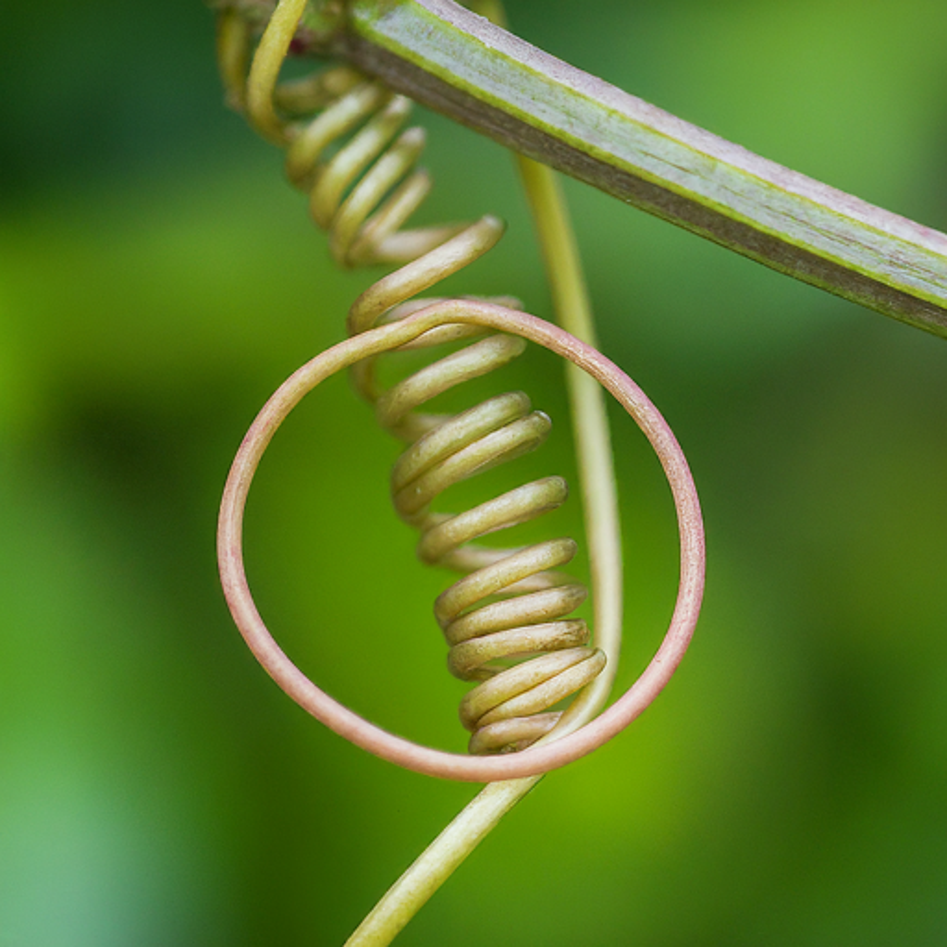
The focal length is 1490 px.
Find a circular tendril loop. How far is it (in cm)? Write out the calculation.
Pixel: (356, 722)
Edges: (267, 404), (659, 688)
Size in pixels = √((659 - 267)² + (688 - 404)²) = 484 px
Real size ≈ 2.4 cm
Depth = focal length × real size / size in pixels = 1490 × 2.4 / 484 = 7.4 cm
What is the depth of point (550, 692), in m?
0.078
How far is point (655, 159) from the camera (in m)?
0.074
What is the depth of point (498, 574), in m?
0.079
